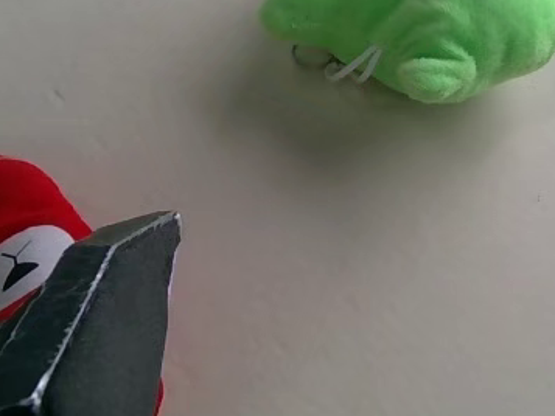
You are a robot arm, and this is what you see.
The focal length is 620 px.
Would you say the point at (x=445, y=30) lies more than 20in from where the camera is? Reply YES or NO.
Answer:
NO.
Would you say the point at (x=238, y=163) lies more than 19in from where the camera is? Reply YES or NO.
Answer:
NO.
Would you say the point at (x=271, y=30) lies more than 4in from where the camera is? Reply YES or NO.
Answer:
YES.
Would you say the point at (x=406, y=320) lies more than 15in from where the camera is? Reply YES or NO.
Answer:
NO.
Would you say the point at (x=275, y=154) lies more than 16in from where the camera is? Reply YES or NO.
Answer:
NO.
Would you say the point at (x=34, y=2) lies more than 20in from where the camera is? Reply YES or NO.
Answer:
NO.
